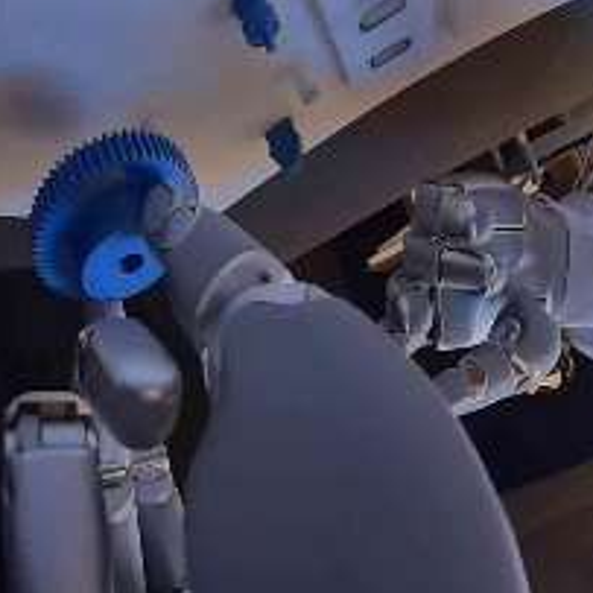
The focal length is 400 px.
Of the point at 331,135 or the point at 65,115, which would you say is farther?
the point at 331,135

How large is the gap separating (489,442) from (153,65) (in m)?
3.076

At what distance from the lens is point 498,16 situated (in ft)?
0.694

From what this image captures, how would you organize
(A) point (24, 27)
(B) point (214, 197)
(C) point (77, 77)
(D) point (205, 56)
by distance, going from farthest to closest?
(B) point (214, 197)
(D) point (205, 56)
(C) point (77, 77)
(A) point (24, 27)

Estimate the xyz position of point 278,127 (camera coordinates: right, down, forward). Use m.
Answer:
(-0.008, -0.082, 0.233)

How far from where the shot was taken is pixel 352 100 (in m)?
0.250

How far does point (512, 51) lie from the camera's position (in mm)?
279

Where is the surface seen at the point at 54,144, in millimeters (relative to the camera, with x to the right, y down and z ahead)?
(-98, -55, 141)

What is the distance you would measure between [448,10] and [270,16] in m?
0.114

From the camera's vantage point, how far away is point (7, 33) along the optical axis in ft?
0.284

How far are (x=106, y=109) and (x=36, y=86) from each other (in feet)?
0.116

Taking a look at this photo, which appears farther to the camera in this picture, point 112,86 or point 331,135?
point 331,135

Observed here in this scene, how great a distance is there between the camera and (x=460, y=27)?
0.679 feet

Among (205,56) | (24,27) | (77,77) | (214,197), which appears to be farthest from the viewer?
(214,197)

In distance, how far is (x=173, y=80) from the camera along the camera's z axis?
0.503ft

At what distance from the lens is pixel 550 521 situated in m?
2.212

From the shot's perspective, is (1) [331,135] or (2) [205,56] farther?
(1) [331,135]

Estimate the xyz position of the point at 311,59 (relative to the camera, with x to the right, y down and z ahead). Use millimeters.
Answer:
(10, -95, 190)

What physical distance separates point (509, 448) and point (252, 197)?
3.014 meters

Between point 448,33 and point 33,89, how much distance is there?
0.712 feet

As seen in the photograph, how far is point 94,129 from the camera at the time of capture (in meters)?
0.150

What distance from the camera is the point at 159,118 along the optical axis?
170 millimetres

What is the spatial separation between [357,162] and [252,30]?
0.261 m
